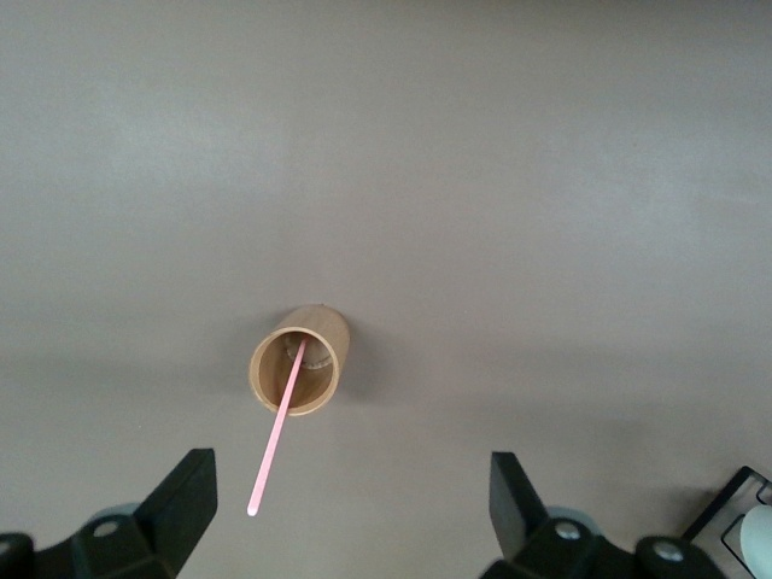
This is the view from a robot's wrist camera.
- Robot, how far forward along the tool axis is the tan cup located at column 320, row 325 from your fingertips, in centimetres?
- 28.9 cm
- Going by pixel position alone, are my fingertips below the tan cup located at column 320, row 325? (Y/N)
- Y
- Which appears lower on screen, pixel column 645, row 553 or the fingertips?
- pixel column 645, row 553
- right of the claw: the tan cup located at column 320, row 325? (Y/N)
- N
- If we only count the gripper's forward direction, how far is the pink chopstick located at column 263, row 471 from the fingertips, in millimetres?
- 192 mm
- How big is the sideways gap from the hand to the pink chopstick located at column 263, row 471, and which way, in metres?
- left by 0.086 m
